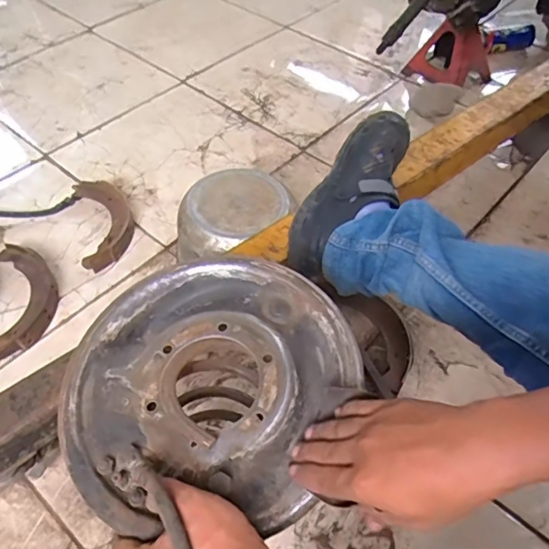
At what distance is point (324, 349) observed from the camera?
0.49 meters

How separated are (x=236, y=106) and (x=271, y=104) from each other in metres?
0.08

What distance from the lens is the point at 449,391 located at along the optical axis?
799mm

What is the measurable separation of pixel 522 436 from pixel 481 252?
0.32m

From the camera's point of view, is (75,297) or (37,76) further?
(37,76)

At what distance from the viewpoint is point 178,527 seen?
1.188ft

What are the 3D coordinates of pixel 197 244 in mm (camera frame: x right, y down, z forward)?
(-126, -48, 841)

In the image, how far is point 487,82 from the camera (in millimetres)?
1314

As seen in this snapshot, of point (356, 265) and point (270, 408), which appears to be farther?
point (356, 265)

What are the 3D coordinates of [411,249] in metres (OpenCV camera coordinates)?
(0.168, -0.031, 0.636)

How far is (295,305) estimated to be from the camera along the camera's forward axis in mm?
518

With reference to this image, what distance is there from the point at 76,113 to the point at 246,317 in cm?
90.1

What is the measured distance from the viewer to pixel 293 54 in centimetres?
138.9

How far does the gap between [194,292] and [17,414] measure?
0.845 ft

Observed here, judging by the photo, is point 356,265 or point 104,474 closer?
point 104,474

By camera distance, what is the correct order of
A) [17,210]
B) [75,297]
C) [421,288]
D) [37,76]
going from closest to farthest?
[421,288] < [75,297] < [17,210] < [37,76]

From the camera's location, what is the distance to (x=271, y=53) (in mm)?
1368

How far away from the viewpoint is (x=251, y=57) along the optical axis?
1.35m

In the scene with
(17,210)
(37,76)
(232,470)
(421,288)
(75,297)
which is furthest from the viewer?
(37,76)

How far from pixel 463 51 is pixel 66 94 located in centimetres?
93.1

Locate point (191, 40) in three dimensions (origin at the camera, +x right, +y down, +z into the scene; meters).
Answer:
(-0.227, -0.640, 1.415)

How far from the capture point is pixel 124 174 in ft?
3.56

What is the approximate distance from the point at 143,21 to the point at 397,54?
70.4cm
